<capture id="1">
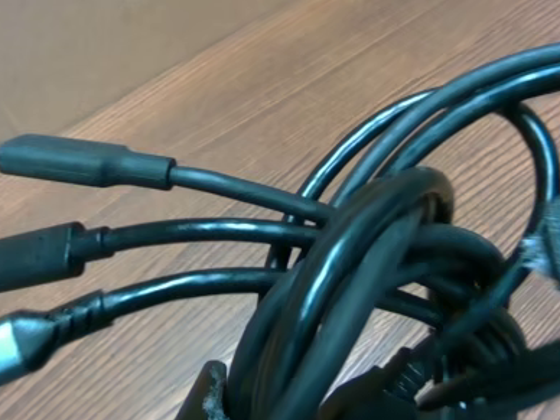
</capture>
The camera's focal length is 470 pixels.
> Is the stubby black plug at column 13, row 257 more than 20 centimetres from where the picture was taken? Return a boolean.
False
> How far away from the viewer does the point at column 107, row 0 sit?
Approx. 53.4 centimetres.
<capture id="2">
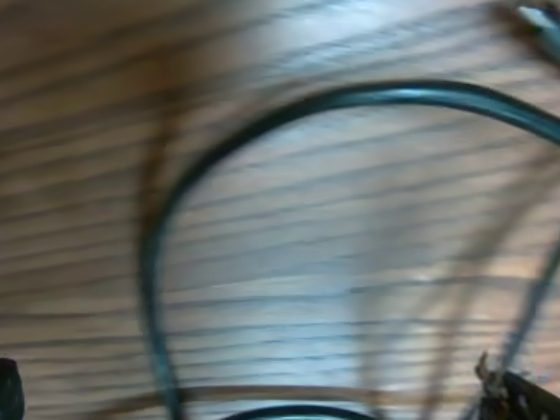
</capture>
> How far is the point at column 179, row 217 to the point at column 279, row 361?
Approx. 5.6 centimetres.
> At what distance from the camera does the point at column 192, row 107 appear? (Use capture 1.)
Approx. 57.6 centimetres.
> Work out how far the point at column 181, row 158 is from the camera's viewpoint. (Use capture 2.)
Approx. 11.7 centimetres.
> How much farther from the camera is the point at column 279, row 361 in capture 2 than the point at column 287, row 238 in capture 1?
4.8 centimetres.
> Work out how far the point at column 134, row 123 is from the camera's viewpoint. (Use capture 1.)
Approx. 57.2 centimetres.
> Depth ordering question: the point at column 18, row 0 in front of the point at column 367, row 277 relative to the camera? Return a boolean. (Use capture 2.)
True
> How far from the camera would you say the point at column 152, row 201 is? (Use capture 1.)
Approx. 48.9 centimetres.
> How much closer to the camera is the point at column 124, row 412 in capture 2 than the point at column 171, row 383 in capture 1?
22.4 centimetres.
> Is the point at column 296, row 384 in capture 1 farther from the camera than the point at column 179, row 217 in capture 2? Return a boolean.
False
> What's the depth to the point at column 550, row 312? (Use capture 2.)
Approx. 14.9 centimetres.
